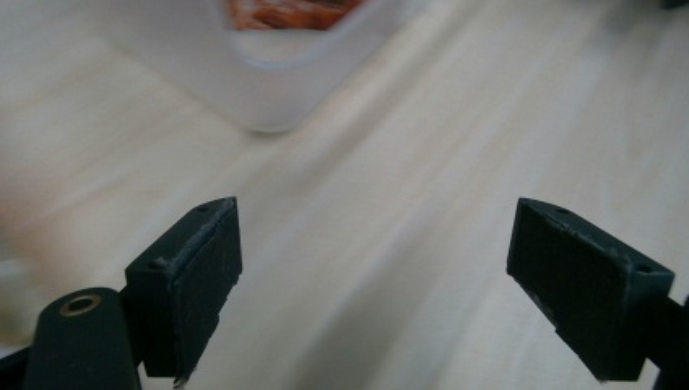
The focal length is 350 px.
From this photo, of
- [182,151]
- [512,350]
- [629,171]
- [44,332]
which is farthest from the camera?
[629,171]

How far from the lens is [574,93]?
0.701ft

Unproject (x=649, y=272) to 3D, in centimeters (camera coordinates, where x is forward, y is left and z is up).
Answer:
(6.1, -5.3, -1.3)

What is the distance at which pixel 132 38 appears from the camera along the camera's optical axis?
7.66 inches

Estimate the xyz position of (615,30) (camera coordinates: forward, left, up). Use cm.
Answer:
(25.1, -19.4, 11.9)

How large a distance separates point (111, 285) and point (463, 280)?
0.140 metres

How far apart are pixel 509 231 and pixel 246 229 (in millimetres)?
119

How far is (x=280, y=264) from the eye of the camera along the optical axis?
144 millimetres

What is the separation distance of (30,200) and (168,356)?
132 mm

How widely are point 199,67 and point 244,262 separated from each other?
111 millimetres

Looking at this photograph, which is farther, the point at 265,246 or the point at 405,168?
the point at 405,168

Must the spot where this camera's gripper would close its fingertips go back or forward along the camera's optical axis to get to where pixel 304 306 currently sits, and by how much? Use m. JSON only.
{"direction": "forward", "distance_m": 0.024}

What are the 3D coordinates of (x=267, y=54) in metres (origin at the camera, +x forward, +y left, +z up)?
(0.200, 0.044, 0.080)

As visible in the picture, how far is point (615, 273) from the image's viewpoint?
64mm

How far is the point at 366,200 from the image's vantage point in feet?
0.533

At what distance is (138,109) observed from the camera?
0.568ft

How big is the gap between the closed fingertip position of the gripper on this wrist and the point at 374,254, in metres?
0.041

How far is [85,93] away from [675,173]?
31.2 centimetres

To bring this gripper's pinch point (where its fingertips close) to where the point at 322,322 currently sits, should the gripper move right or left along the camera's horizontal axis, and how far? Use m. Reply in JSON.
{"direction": "left", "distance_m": 0.018}

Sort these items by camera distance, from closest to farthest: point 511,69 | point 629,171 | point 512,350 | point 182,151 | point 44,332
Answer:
point 44,332 < point 512,350 < point 182,151 < point 629,171 < point 511,69

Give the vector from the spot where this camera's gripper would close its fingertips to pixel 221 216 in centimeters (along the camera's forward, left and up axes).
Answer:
(-3.2, 3.8, 0.2)

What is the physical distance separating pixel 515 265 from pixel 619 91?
0.200 metres

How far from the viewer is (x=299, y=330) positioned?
13.3 centimetres

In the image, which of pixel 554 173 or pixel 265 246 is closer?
pixel 265 246

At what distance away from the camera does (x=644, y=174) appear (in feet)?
0.615

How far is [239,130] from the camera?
17.4 centimetres
